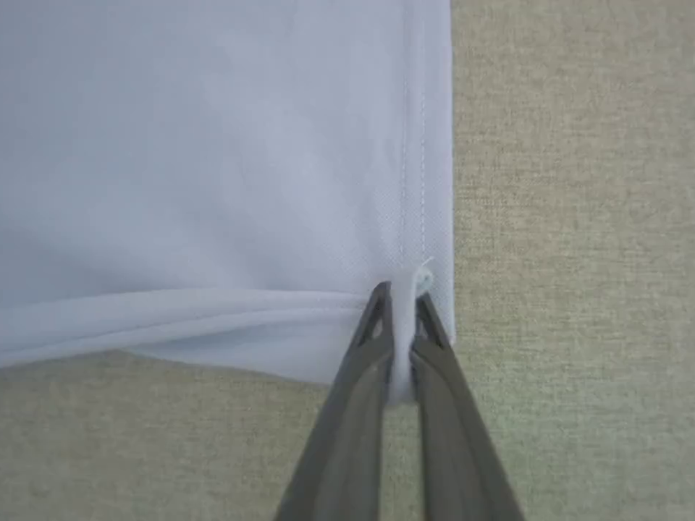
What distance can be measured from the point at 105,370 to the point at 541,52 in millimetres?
191

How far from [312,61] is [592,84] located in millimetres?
103

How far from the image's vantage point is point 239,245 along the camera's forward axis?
0.122m

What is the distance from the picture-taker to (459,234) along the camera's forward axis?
115mm

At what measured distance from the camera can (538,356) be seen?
107 mm

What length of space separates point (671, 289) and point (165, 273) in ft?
0.549

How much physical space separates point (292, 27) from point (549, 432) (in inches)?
6.50

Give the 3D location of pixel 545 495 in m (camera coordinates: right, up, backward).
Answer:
(0.059, -0.070, -0.100)

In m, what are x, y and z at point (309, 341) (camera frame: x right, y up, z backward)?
(-0.011, -0.026, -0.115)

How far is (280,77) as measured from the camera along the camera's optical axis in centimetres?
13.1

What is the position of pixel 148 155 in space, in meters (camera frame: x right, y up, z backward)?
(-0.069, 0.037, -0.133)

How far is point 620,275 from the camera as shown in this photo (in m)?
0.109

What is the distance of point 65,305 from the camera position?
0.414ft

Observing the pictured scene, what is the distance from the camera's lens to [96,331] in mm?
123

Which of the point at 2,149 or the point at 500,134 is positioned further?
the point at 2,149

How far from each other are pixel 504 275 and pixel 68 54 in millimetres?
184

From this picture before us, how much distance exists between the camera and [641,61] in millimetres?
120

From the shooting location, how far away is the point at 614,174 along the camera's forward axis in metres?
0.114

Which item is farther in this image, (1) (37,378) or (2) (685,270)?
(1) (37,378)

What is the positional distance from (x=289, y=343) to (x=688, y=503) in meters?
0.132

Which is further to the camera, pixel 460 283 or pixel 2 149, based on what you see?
pixel 2 149
